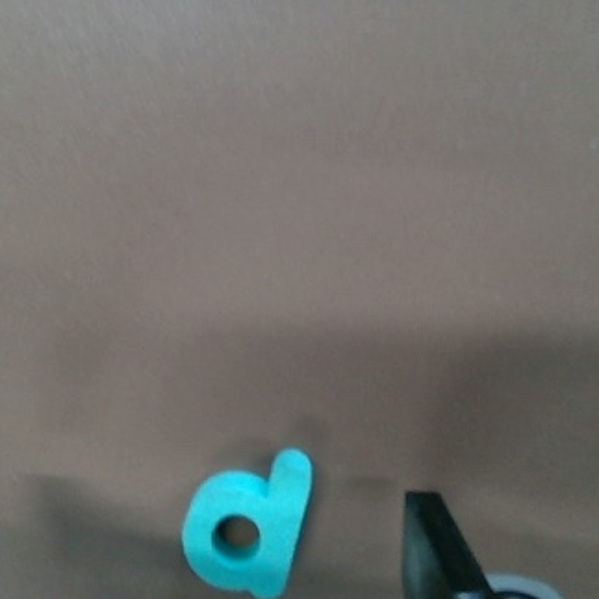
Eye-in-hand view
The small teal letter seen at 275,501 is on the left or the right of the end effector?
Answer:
right
